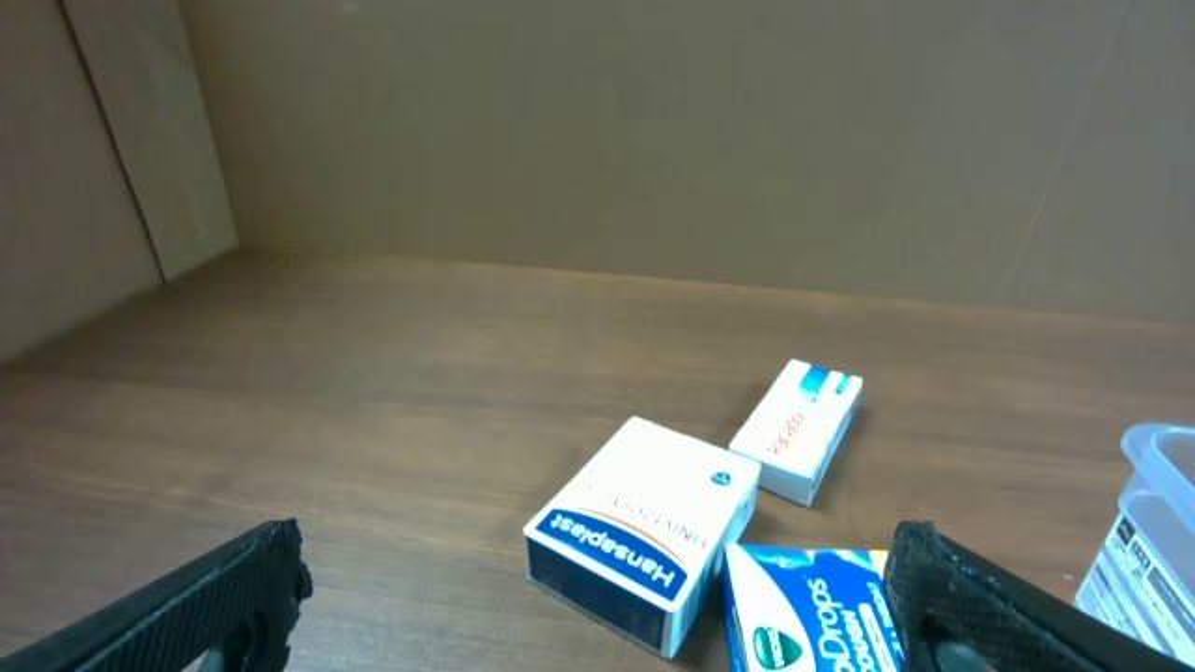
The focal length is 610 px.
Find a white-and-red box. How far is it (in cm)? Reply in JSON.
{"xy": [798, 430], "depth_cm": 36.7}
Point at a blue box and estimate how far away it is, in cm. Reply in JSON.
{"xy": [813, 607], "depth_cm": 25.4}
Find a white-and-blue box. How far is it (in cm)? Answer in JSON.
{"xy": [645, 523], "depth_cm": 28.3}
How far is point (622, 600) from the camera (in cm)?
25.9
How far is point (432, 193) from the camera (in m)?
0.621
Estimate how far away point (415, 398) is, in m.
0.433
